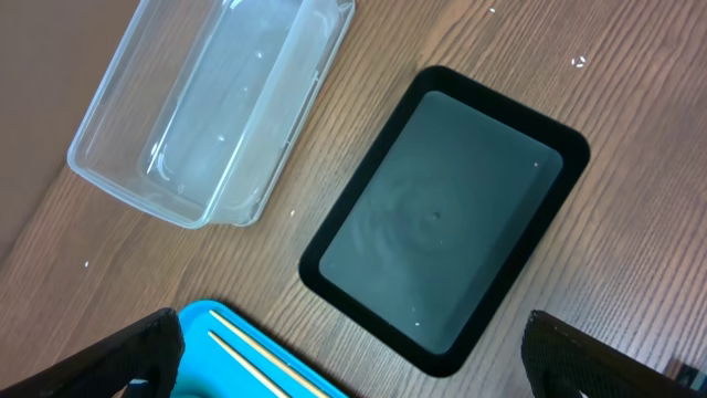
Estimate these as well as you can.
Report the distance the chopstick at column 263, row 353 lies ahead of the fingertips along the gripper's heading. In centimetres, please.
About 22.0 cm

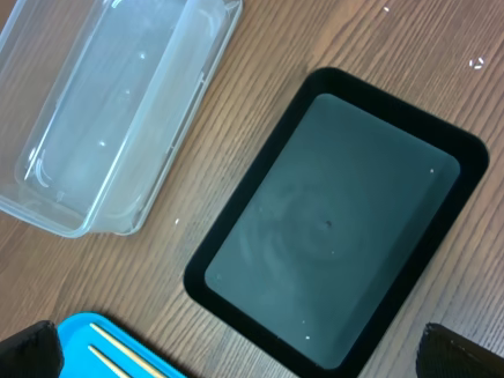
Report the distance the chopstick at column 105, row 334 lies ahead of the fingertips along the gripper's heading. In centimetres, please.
About 24.5 cm

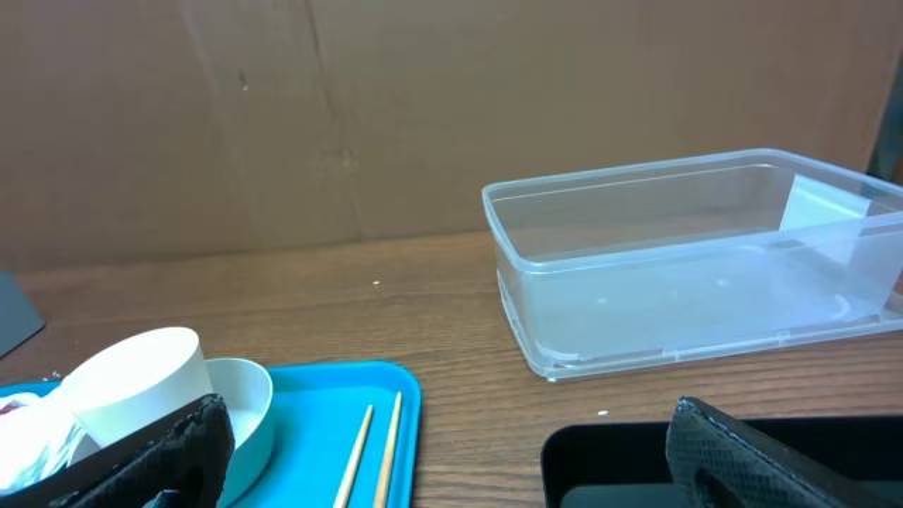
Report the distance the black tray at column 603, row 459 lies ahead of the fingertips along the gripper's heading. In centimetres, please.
About 11.9 cm

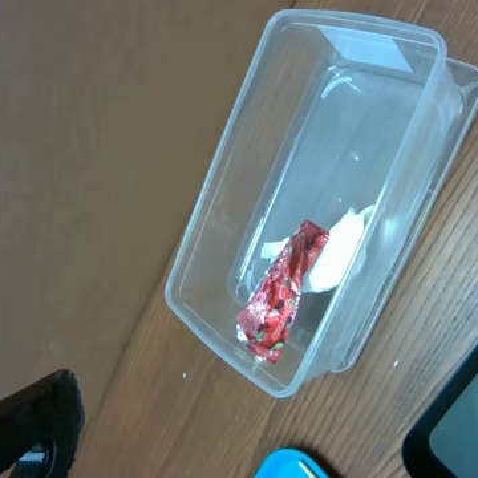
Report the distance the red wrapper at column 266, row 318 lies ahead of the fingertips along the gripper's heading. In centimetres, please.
About 26.9 cm

